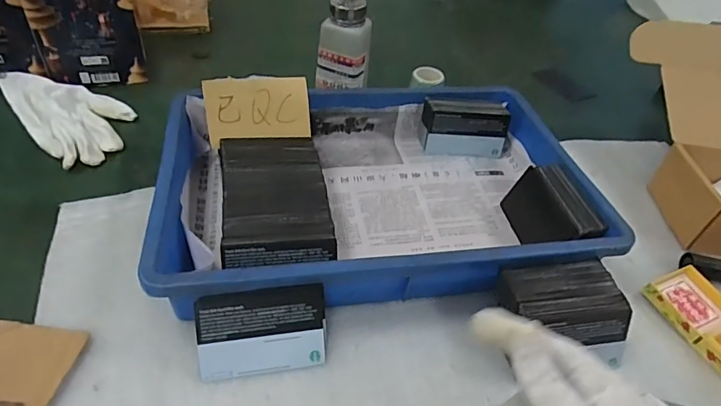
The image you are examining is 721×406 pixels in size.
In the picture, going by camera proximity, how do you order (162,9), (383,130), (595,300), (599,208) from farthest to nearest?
(162,9) > (383,130) > (599,208) > (595,300)

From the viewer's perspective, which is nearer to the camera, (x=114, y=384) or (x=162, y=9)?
(x=114, y=384)

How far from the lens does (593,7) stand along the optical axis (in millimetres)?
985

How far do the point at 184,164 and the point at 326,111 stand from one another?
158 millimetres

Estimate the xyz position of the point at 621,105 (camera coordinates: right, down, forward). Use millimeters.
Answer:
(370, -138, 672)

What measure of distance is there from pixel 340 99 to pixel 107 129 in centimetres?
24.8

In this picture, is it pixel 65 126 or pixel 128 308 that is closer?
pixel 128 308

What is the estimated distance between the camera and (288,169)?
41.2cm

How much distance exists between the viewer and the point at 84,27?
1.721ft

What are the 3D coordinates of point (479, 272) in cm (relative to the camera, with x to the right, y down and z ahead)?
(9.0, 5.2, 35.9)

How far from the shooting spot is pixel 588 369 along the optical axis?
9.30 inches

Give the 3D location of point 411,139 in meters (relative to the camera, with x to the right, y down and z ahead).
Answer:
(0.058, -0.073, 0.543)

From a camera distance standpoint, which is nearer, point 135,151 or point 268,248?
point 268,248

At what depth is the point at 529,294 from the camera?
1.116 feet

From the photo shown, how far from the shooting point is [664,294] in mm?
410

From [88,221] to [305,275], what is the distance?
22.4cm

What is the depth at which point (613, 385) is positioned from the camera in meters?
0.229

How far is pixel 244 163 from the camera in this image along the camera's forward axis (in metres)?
0.414

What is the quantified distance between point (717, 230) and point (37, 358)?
0.565 metres

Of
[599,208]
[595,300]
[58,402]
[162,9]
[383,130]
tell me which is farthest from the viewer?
[162,9]

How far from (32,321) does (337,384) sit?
22.4 cm

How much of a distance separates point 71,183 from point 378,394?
1.135 feet

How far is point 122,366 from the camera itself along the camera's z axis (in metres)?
0.326
